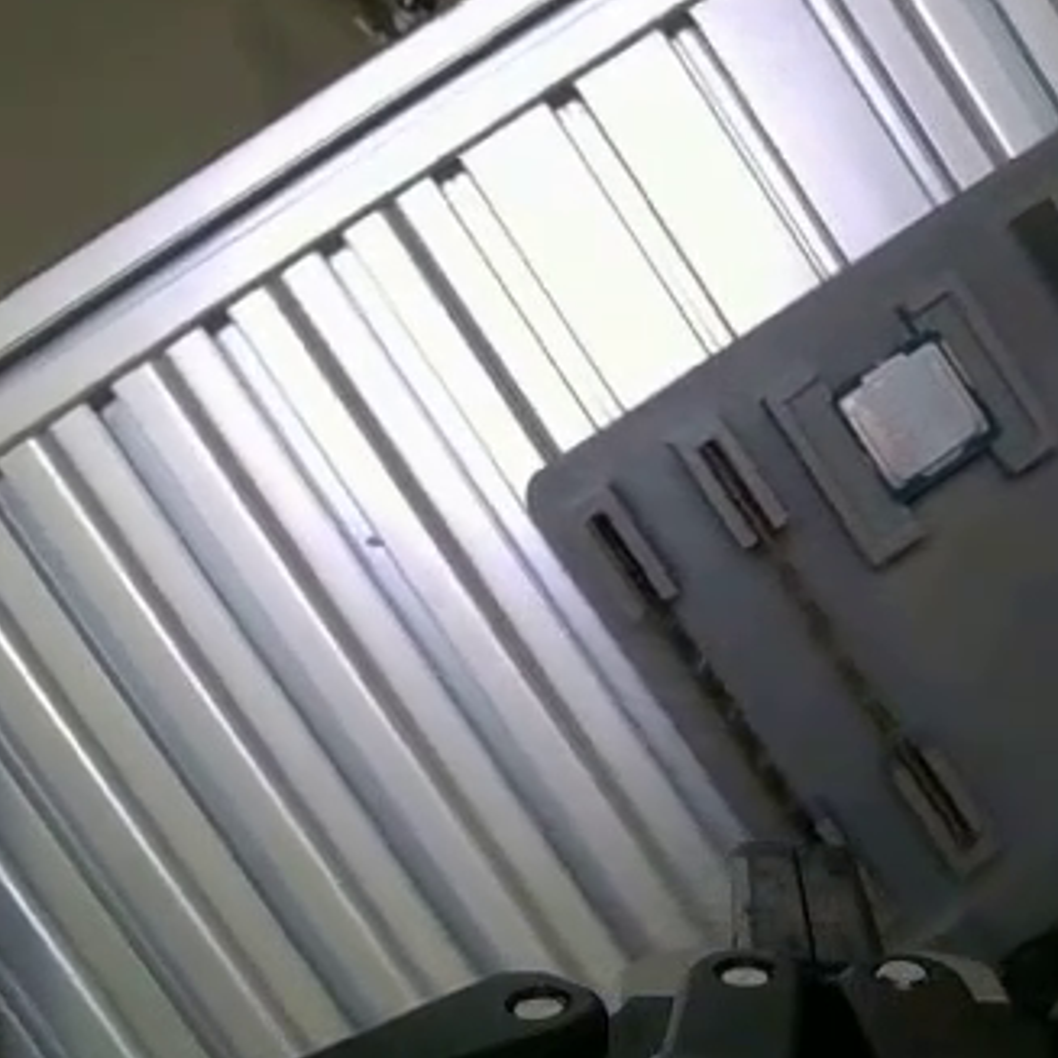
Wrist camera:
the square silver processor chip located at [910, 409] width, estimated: 3 cm
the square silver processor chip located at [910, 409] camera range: 36 cm
